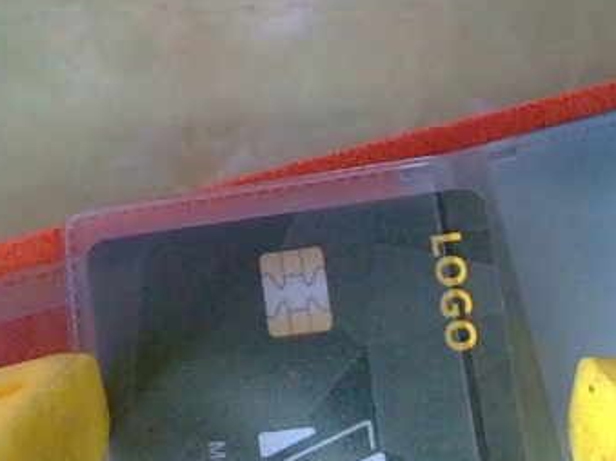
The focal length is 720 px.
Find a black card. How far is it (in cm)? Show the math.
Pixel: (309, 380)
Endpoints: (112, 417), (509, 373)
Size in pixels = sqrt((509 - 112)**2 + (417 - 373)**2) = 399 px
True size ~ 5.3 cm
Distance from the camera = focal length * true size / size in pixels = 720 * 5.3 / 399 = 9.6 cm
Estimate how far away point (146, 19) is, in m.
0.105
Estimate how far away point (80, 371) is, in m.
0.087
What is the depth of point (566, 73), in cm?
11.7
